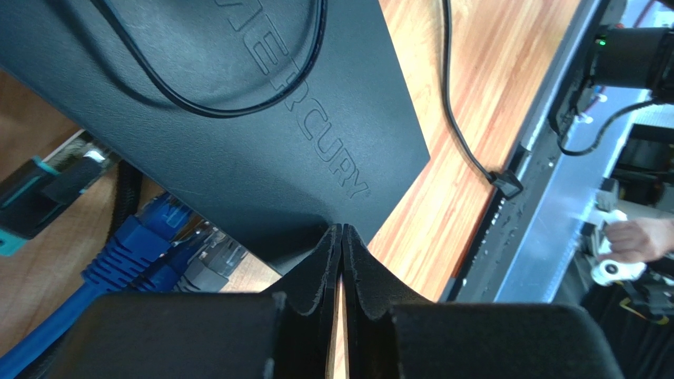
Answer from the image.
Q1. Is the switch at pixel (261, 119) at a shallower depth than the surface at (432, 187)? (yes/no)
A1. yes

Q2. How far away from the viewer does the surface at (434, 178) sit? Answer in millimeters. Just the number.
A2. 253

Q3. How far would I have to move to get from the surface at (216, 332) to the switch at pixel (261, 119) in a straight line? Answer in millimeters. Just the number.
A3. 86

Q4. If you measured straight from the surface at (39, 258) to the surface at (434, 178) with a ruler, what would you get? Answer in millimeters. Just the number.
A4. 222

